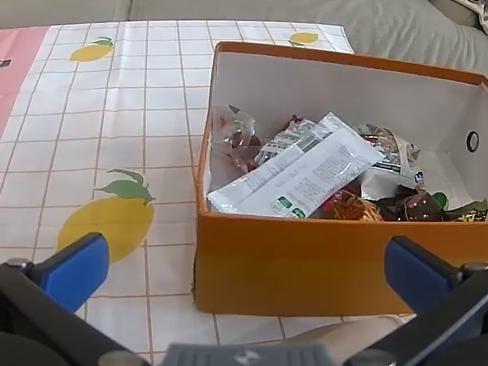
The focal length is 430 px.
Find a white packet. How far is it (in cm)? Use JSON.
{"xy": [342, 156], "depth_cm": 34.0}
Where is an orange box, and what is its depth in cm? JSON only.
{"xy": [253, 265], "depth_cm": 26.6}
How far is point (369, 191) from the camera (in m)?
0.370
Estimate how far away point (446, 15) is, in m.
0.962
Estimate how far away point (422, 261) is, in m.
0.106
